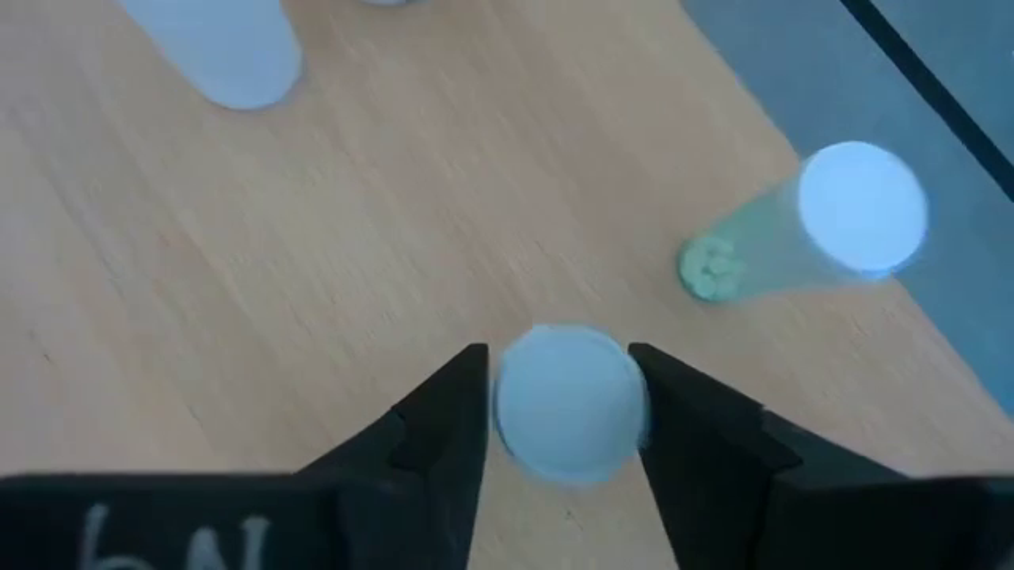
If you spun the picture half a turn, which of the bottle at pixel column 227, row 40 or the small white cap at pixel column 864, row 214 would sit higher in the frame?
the small white cap

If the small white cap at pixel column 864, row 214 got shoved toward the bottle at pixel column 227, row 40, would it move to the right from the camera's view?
no

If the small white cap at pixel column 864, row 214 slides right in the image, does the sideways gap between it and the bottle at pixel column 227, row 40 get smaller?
no

